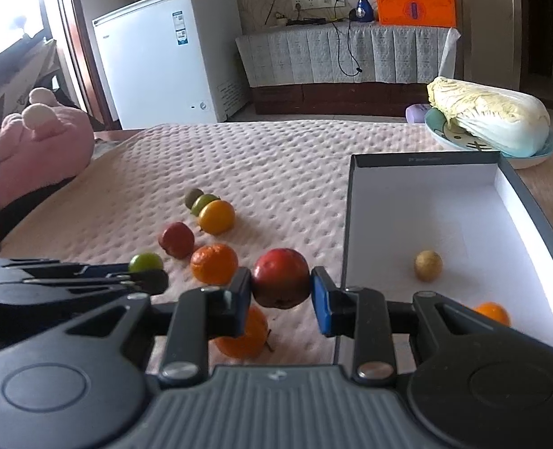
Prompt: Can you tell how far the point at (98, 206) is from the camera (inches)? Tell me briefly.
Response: The distance from the camera to the point at (98, 206) is 16.8 in.

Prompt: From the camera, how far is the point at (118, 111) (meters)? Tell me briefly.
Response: The camera sees the point at (118, 111) at a depth of 2.033 m.

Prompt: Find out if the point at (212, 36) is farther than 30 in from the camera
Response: yep

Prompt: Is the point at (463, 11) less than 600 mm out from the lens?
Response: nope

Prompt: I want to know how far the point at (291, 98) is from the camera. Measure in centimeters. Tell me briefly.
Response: The point at (291, 98) has a depth from the camera of 182.6 cm.

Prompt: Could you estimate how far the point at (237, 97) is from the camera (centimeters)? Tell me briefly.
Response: The point at (237, 97) is at a depth of 199.9 cm.

